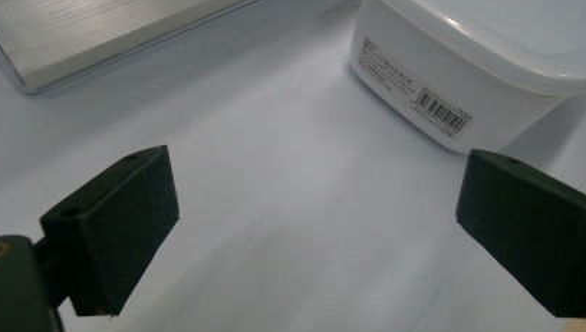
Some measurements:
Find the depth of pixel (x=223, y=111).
Around 17.4 cm.
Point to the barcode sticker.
(x=443, y=109)
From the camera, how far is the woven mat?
Woven mat not found.
